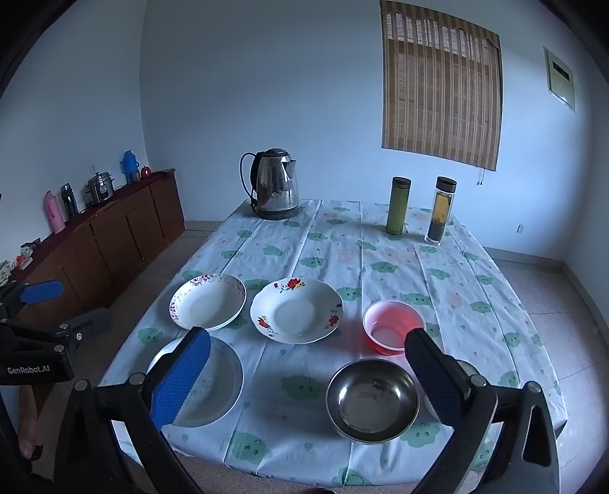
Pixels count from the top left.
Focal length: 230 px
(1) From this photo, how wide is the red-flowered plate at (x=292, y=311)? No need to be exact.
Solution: about 176 mm
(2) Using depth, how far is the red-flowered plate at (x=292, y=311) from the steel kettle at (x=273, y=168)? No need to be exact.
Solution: about 518 mm
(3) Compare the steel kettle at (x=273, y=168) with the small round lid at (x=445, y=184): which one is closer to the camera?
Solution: the small round lid
